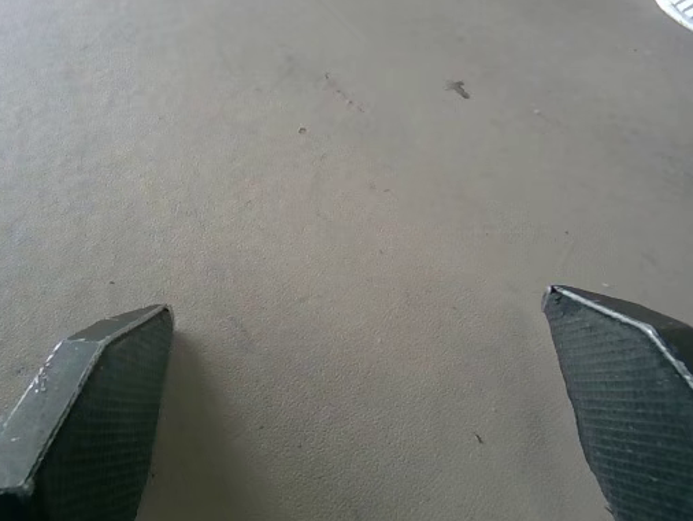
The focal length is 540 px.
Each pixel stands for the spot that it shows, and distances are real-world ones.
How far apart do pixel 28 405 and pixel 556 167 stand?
5.58 inches

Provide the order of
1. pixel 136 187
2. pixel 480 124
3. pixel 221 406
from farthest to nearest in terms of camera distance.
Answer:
1. pixel 480 124
2. pixel 136 187
3. pixel 221 406

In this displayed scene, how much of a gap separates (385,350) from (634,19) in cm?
19.0

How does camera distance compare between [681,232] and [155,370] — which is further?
[681,232]

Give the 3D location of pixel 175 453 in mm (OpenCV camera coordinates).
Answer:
(-29, 33, 89)

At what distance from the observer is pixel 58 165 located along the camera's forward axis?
12.1 centimetres

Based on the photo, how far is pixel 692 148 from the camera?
0.174 metres

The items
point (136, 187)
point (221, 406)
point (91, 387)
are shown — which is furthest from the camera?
point (136, 187)

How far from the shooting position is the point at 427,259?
0.411 ft

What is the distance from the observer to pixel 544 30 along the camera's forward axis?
8.04 inches

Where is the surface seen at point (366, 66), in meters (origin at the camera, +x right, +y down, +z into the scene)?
(0.006, -0.059, 0.169)

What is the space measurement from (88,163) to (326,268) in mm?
61

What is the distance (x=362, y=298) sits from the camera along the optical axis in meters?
0.115

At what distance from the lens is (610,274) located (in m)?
0.133

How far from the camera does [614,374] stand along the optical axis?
0.268 feet

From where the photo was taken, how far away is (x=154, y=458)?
0.088 m

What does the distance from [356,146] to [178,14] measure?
75 millimetres

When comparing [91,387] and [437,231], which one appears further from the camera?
[437,231]

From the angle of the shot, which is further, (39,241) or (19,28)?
(19,28)

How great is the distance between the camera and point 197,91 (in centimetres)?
14.7

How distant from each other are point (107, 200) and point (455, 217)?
8.1cm

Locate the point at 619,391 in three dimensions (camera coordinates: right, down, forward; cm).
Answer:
(4.0, 1.9, 8.0)

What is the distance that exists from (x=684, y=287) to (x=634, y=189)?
0.110 feet
